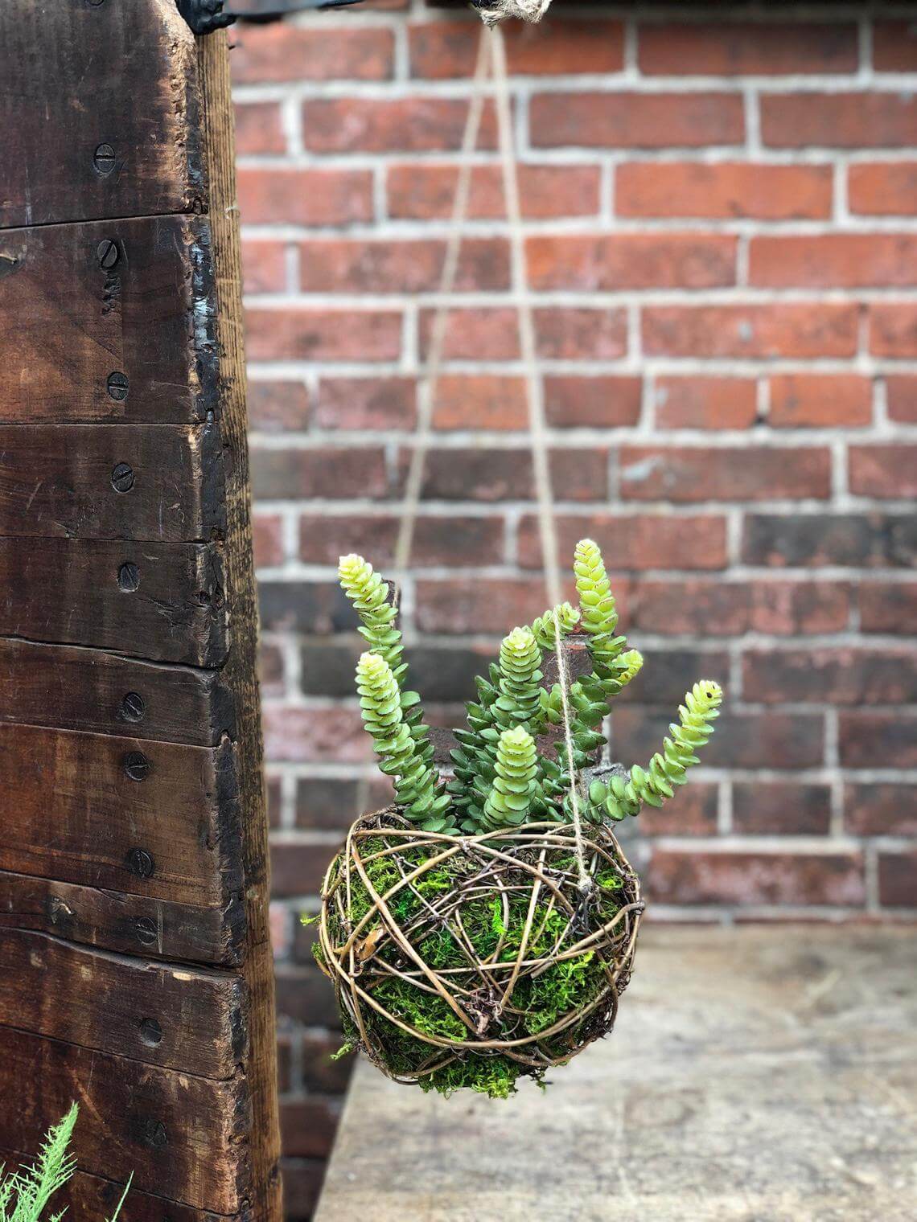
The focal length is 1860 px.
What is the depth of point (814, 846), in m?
1.69
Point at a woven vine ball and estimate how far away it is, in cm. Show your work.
Position in the image: (477, 949)
Opposite edges: (315, 956), (634, 941)
Span in pixels = √((634 − 315)² + (956 − 941)²) = 319 px
Real span ≈ 16.8 cm
Distance = focal length × real span ÷ span in pixels = 1860 × 16.8 ÷ 319 = 98.0 cm
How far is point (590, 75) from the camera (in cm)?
159.4
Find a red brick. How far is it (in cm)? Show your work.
Position in the image: (746, 48)
Opposite edges: (641, 51), (856, 48)
Span in pixels = √((856 − 641)² + (51 − 48)²) = 215 px
Real span ≈ 18.4 cm
Distance = focal length × real span ÷ span in pixels = 1860 × 18.4 ÷ 215 = 159.2 cm
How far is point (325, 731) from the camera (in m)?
1.69
